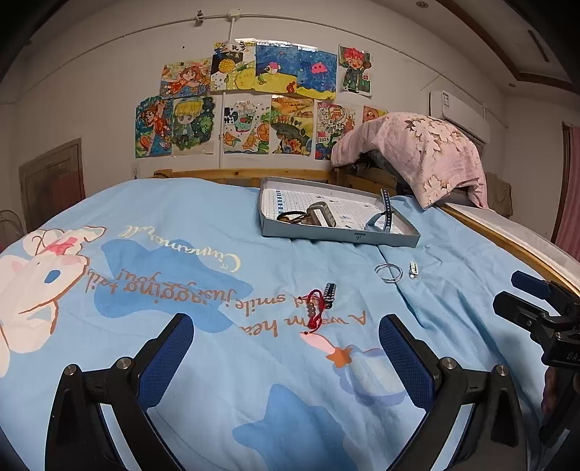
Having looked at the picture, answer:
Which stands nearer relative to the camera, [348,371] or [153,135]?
[348,371]

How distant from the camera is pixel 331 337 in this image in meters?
0.208

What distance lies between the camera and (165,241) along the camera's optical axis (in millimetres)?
295

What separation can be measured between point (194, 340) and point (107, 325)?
0.282 feet

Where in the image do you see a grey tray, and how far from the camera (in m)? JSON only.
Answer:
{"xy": [319, 234], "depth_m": 0.406}

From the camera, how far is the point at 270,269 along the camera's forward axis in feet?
1.063

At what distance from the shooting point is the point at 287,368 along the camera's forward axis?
0.171 m

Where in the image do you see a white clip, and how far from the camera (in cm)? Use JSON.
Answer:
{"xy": [413, 270], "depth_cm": 34.0}

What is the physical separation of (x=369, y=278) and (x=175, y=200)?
364 mm

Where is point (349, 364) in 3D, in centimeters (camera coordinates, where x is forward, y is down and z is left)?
(17.2, 9.8, -5.5)

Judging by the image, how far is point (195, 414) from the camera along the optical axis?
4.75 inches

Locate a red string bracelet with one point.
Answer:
(314, 317)

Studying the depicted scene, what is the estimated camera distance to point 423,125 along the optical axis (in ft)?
1.987

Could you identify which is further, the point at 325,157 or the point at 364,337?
the point at 325,157

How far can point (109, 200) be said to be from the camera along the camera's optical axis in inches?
13.94

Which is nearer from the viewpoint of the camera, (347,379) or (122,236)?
(347,379)

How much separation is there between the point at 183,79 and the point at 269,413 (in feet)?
4.793

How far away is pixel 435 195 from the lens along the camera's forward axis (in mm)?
556

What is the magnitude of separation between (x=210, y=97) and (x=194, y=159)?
0.382m

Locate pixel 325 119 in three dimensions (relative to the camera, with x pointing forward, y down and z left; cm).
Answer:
(117.2, -80.7, -23.6)

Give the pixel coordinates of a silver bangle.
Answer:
(389, 272)
